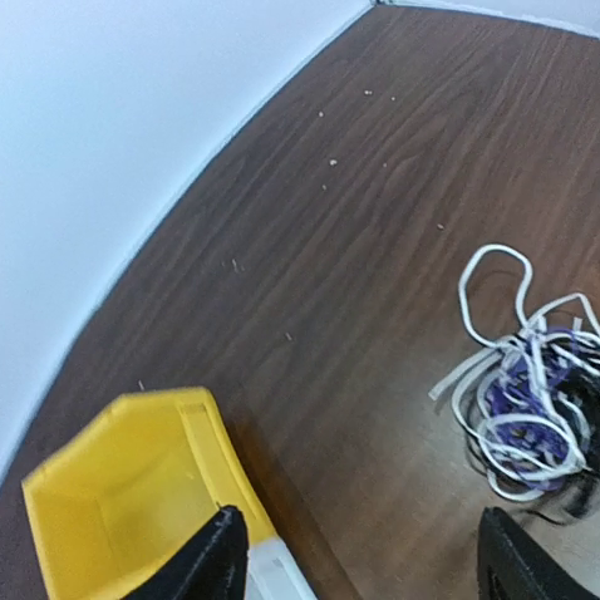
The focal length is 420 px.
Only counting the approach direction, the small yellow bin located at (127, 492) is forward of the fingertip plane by 14.7 cm.
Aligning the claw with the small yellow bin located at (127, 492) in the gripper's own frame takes 19.9 cm to the left and 17.9 cm down.
